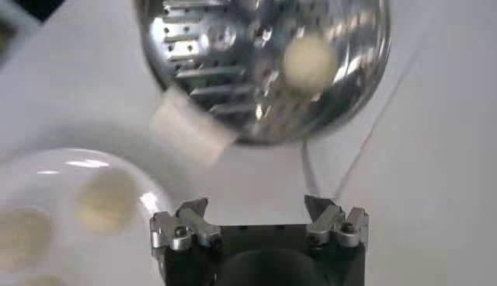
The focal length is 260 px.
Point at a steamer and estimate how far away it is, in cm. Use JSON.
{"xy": [234, 78], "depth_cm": 32.4}
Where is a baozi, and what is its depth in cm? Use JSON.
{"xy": [310, 57], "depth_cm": 31.4}
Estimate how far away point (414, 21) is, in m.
0.592
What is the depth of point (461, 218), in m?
0.623
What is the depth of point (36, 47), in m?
0.393
